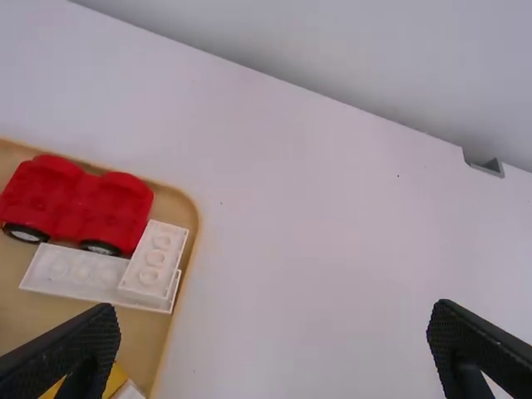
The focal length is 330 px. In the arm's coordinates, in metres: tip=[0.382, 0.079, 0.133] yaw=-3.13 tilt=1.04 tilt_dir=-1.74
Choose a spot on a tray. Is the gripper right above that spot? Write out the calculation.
Tray: pixel (181, 206)
Spot straight below the gripper: (206, 370)
Gap right in the image ≈ -0.036 m
Gap up in the image ≈ 0.122 m
Image right, in the arm's axes = (cos(yaw), sin(yaw)) = (cos(-3.13), sin(-3.13)) = (-1.000, -0.012)
Image up, in the arm's axes = (-sin(yaw), cos(yaw)) = (0.012, -1.000)
Move = gap right × image right + gap up × image up = -0.036 × (-1.000, -0.012) + 0.122 × (0.012, -1.000) = (0.037, -0.122) m
Goal = tip + move = (0.382, 0.079) + (0.037, -0.122) = (0.419, -0.043) m
Length of the move = √(0.037² + (-0.122)²) = 0.127 m
Lined up (within 0.02 m)? 0.127 ≥ 0.02, so no
